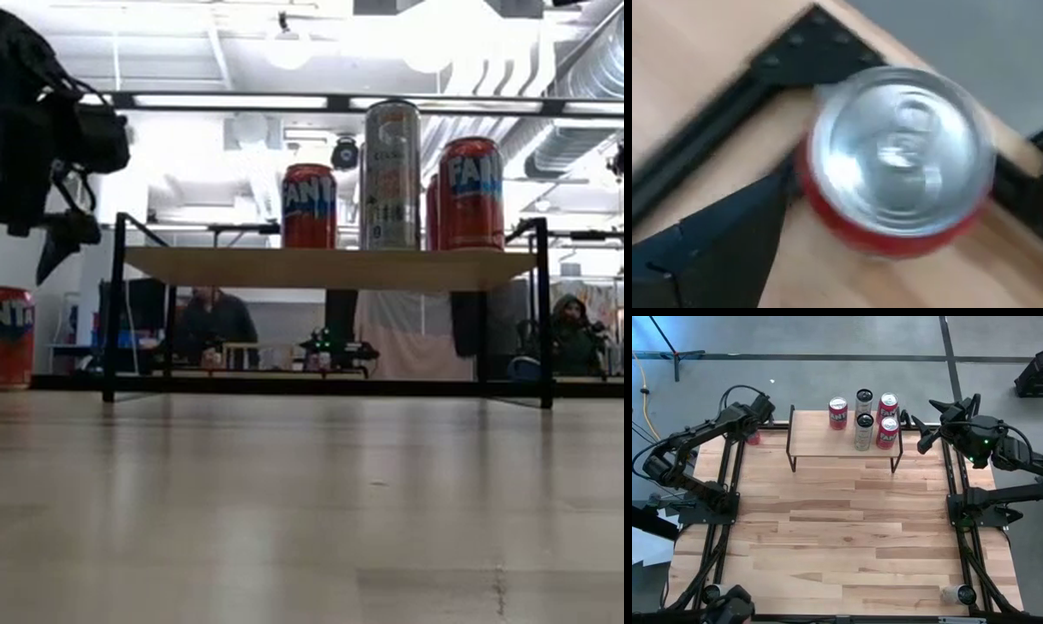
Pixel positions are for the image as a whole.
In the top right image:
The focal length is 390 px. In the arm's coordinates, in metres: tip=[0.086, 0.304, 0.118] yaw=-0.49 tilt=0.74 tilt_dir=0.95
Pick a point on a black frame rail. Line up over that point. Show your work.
Black frame rail: pixel (696, 159)
Going straight down, the gripper lands at: (914, 195)
Gap right in the image ~ -0.099 m
Gap up in the image ~ 0.040 m
Image right, in the arm's axes = (cos(yaw), sin(yaw)) = (cos(-0.49), sin(-0.49)) = (0.882, -0.471)
Image up, in the arm's axes = (-sin(yaw), cos(yaw)) = (0.471, 0.882)
Move = gap right * image right + gap up * image up = -0.099 * (0.882, -0.471) + 0.040 * (0.471, 0.882) = (-0.068, 0.082) m
New position = tip + move = (0.086, 0.304) + (-0.068, 0.082) = (0.018, 0.386) m
Distance to move = sqrt((-0.068)**2 + 0.082**2) = 0.107 m
Lined up already (within 0.02 m)? 0.107 >= 0.02, so no
